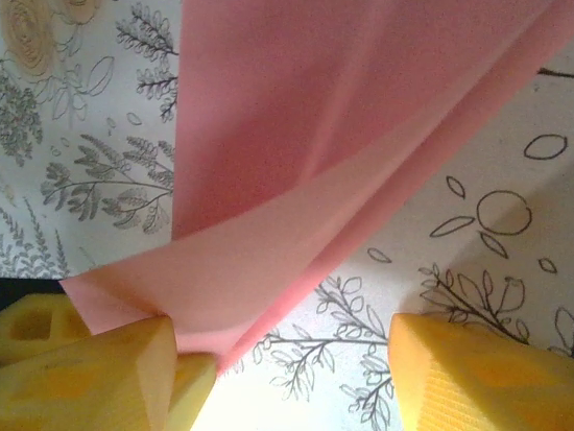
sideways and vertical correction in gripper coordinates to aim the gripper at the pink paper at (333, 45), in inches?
0.4 in right, 2.4 in up.
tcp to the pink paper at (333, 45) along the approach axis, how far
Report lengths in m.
~0.019 m.
